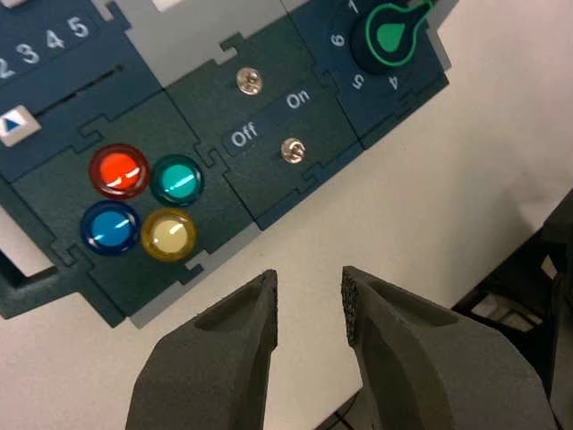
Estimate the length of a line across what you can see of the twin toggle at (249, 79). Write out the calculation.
Physical size ≈ 1.8 cm
Edge pixels: (249, 66), (249, 95)
Size in the image = 95 - 66 = 29 px
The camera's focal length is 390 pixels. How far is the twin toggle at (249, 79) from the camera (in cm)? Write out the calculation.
Distance from the camera = focal length × physical size / size in the image = 390 × 1.8 / 29 = 24.2 cm
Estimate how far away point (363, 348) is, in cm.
12.3
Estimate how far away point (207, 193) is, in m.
0.249
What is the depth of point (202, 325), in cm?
9.1
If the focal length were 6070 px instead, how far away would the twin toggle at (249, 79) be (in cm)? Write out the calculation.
Distance from the camera = focal length × physical size / size in the image = 6070 × 1.8 / 29 = 376.8 cm
